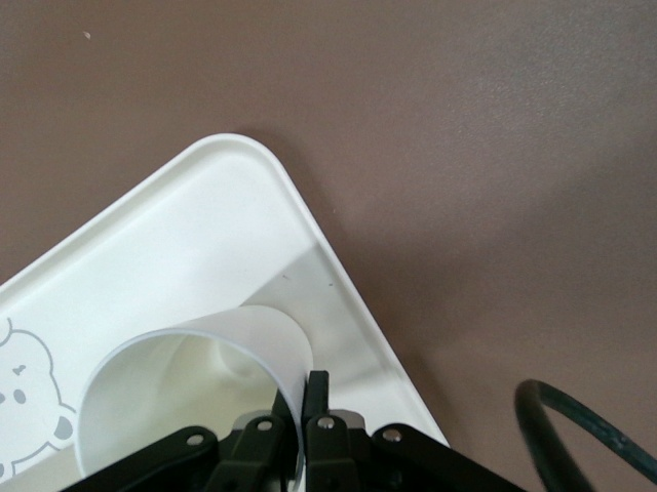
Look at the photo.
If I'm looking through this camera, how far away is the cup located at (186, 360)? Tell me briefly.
Roughly 188 mm from the viewpoint.
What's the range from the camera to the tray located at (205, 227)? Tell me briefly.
The camera is 209 mm from the tray located at (205, 227).
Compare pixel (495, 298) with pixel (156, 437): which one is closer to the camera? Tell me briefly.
Pixel (156, 437) is closer to the camera.
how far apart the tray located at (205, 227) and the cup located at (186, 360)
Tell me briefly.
It comes to 68 mm.
